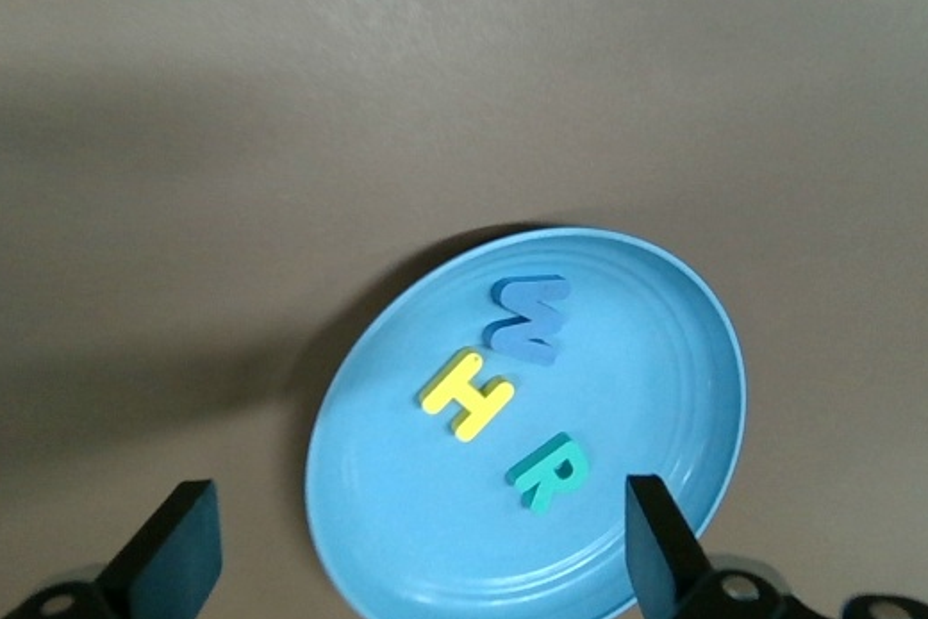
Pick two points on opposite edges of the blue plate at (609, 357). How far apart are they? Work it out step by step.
Physical size: about 19.5 cm
Edges: (355, 610), (693, 272)
Size in pixels = sqrt((693 - 355)^2 + (610 - 272)^2) = 478 px
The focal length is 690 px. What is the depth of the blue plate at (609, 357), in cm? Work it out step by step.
Distance = focal length * physical size / size in pixels = 690 * 19.5 / 478 = 28.1 cm
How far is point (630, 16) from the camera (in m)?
0.282
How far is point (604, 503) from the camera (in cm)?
32.8
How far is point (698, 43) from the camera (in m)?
0.294
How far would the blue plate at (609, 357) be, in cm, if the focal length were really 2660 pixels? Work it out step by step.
Distance = focal length * physical size / size in pixels = 2660 * 19.5 / 478 = 108.5 cm
